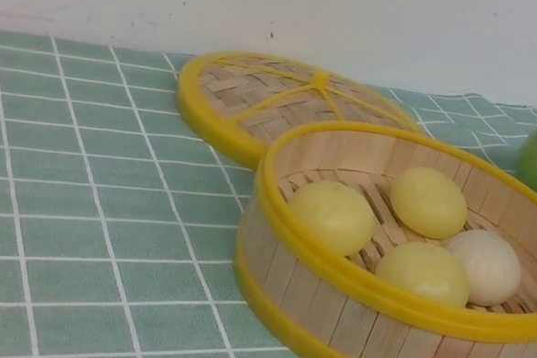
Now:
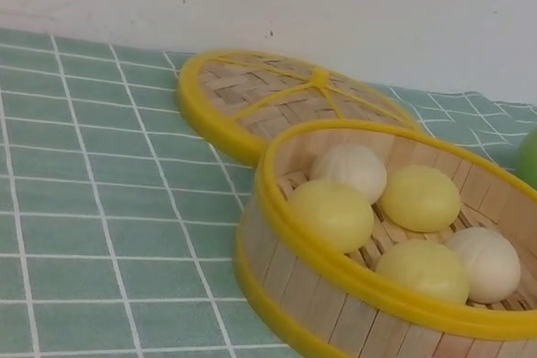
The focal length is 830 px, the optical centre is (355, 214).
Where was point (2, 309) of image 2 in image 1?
[1, 312]
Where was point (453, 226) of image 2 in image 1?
[454, 229]
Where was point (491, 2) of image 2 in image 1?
[491, 4]
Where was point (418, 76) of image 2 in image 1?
[418, 78]
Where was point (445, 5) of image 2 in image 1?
[445, 7]
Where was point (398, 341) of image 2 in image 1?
[398, 344]
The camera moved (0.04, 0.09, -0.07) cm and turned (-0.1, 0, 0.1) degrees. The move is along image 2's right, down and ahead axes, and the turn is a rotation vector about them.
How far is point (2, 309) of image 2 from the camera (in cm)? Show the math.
Match in image 1: (1, 312)
Lens distortion: small
Without the rotation = (1, 312) rotated by (0.1, 0, -0.1) degrees = (1, 311)
Parallax in y = 311 − 309 = 2 px, too small to triangulate
Estimated depth ≈ 41.1 cm
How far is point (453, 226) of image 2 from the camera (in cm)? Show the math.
Match in image 1: (454, 229)
Lens distortion: small
Without the rotation = (454, 229) rotated by (0.1, 0, -0.1) degrees = (454, 227)
Parallax in x = 454 − 453 = 1 px, too small to triangulate
Estimated depth ≈ 59.7 cm
